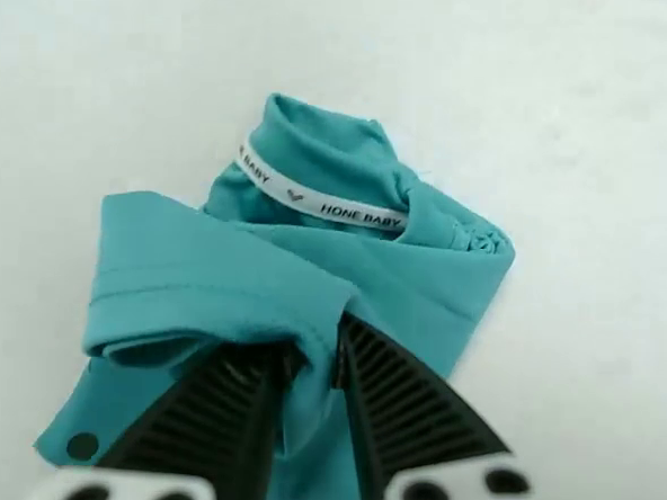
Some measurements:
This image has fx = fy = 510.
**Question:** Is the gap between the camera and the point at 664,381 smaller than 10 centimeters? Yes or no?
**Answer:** no

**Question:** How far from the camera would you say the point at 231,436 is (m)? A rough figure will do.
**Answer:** 0.09 meters

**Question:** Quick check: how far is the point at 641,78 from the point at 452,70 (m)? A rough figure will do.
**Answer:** 0.07 meters

